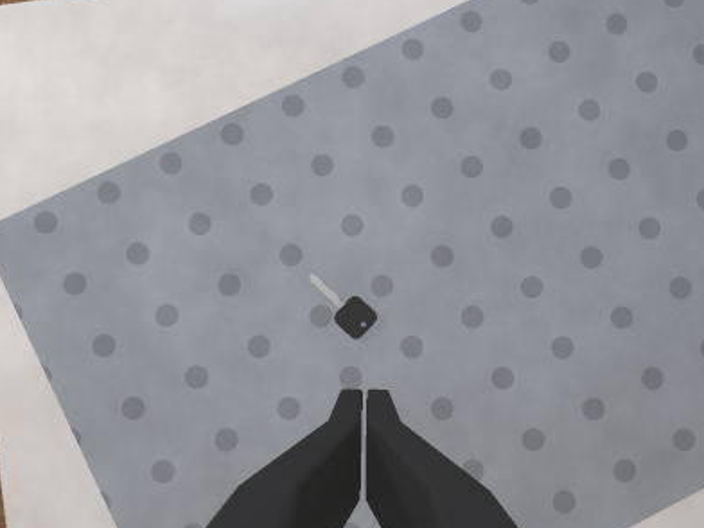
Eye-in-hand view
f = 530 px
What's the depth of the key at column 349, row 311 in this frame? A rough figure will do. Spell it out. thirty-nine centimetres
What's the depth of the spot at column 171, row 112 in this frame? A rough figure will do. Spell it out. forty centimetres
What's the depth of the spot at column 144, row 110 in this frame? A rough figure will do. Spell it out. forty centimetres
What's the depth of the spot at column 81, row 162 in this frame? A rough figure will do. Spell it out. forty centimetres
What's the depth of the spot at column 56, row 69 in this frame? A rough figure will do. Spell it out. forty centimetres
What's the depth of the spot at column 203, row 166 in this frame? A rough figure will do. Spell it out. forty centimetres
